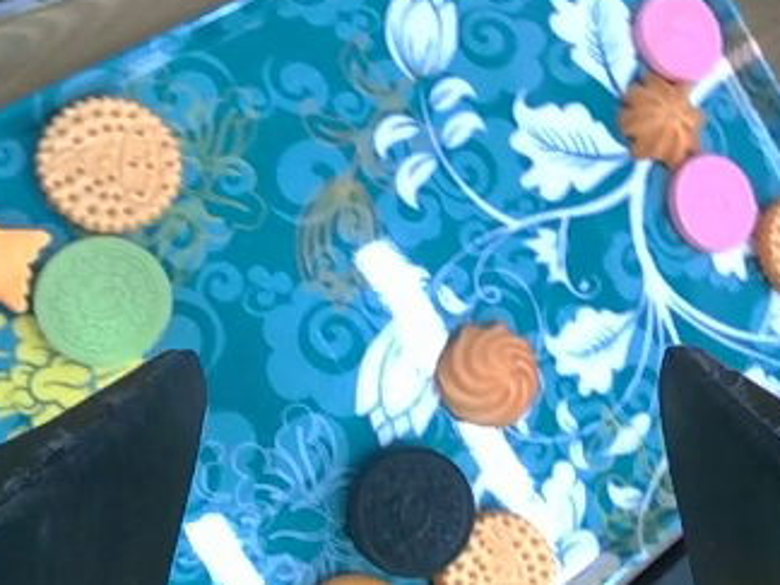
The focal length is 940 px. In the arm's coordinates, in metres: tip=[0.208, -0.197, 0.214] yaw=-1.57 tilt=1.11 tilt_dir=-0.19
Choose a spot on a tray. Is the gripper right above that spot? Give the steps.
Tray: at (396, 114)
Where the gripper would land: (232, 411)
Offset right in the image ≈ 0.060 m
Offset up in the image ≈ 0.118 m
Image right, in the arm's axes = (cos(yaw), sin(yaw)) = (cos(-1.57), sin(-1.57)) = (0.001, -1.000)
Image up, in the arm's axes = (-sin(yaw), cos(yaw)) = (1.000, 0.001)
Move = offset right * image right + offset up * image up = 0.060 * (0.001, -1.000) + 0.118 * (1.000, 0.001) = (0.118, -0.060) m
New position = tip + move = (0.208, -0.197) + (0.118, -0.060) = (0.326, -0.257) m
Length of the move = sqrt(0.118^2 + (-0.060)^2) = 0.132 m
Lined up (within 0.02 m)? 0.132 >= 0.02, so no
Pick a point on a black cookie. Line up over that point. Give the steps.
Black cookie: at (412, 494)
Where the gripper would land: (232, 411)
Offset right in the image ≈ 0.063 m
Offset up in the image ≈ -0.029 m
Image right, in the arm's axes = (cos(yaw), sin(yaw)) = (cos(-1.57), sin(-1.57)) = (0.001, -1.000)
Image up, in the arm's axes = (-sin(yaw), cos(yaw)) = (1.000, 0.001)
Move = offset right * image right + offset up * image up = 0.063 * (0.001, -1.000) + (-0.029) * (1.000, 0.001) = (-0.029, -0.063) m
New position = tip + move = (0.208, -0.197) + (-0.029, -0.063) = (0.179, -0.260) m
Length of the move = sqrt((-0.029)^2 + (-0.063)^2) = 0.069 m
Lined up already (within 0.02 m)? 0.069 >= 0.02, so no
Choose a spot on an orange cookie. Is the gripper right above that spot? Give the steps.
Orange cookie: at (107, 157)
Where the gripper would land: (232, 411)
Offset right in the image ≈ -0.048 m
Offset up in the image ≈ 0.085 m
Image right, in the arm's axes = (cos(yaw), sin(yaw)) = (cos(-1.57), sin(-1.57)) = (0.001, -1.000)
Image up, in the arm's axes = (-sin(yaw), cos(yaw)) = (1.000, 0.001)
Move = offset right * image right + offset up * image up = -0.048 * (0.001, -1.000) + 0.085 * (1.000, 0.001) = (0.085, 0.048) m
New position = tip + move = (0.208, -0.197) + (0.085, 0.048) = (0.293, -0.149) m
Length of the move = sqrt(0.085^2 + 0.048^2) = 0.098 m
Lined up (within 0.02 m)? 0.098 >= 0.02, so no
